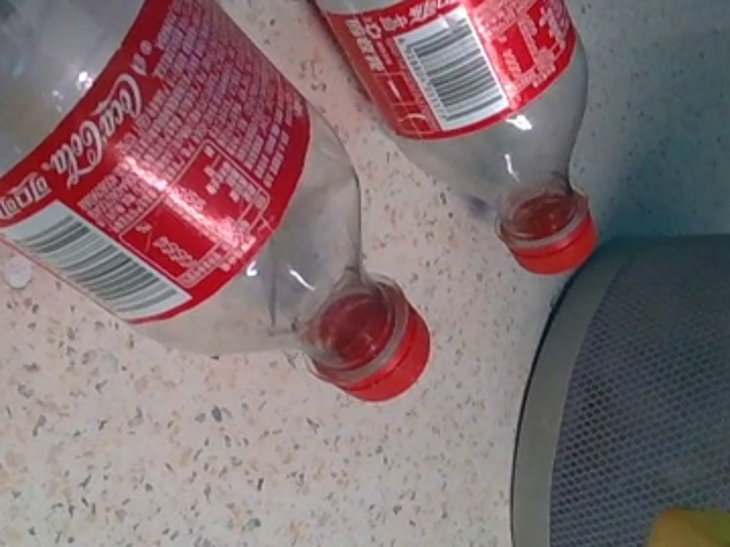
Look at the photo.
<question>Point (x=621, y=45) — depth? Report lengths in centimetres.</question>
<answer>40.3 centimetres.</answer>
<question>Point (x=376, y=258) vs point (x=114, y=169): is the first one nearer the camera?</question>
<answer>No.</answer>
<question>Determine the distance from point (x=404, y=284) to point (x=282, y=165). Report lengths in centimetres.</question>
<answer>14.0 centimetres.</answer>
<question>I need to know which of point (x=404, y=284) and point (x=282, y=165) is farther from the camera.</question>
<answer>Point (x=404, y=284).</answer>
<question>Under 40 centimetres from the camera, point (x=53, y=306)?</question>
<answer>Yes.</answer>
